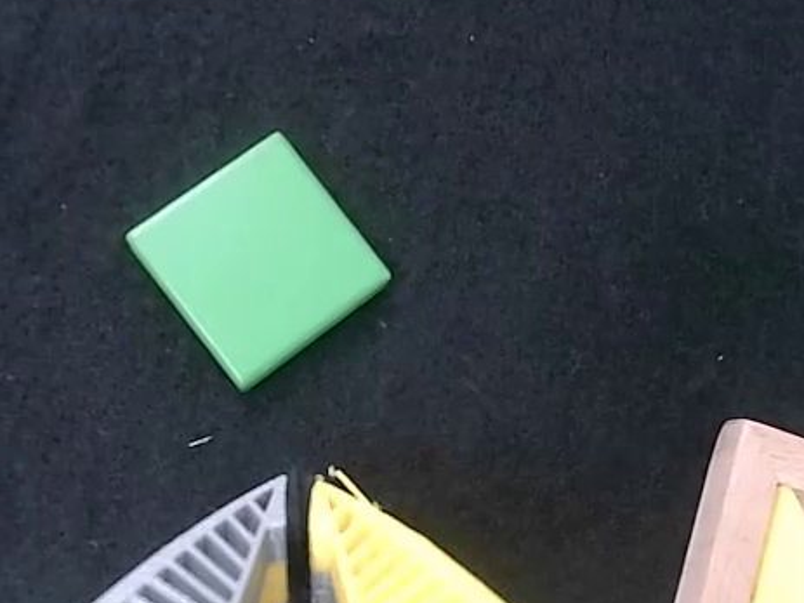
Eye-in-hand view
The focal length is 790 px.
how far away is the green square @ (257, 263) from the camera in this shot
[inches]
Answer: 5.7
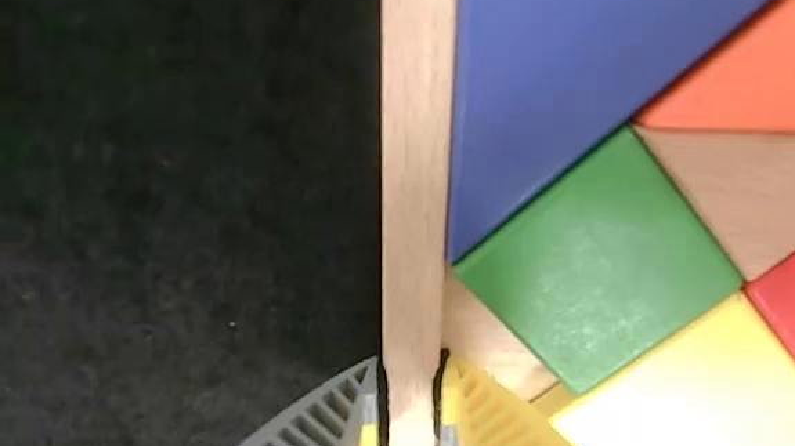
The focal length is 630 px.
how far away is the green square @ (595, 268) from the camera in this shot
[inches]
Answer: 4.0
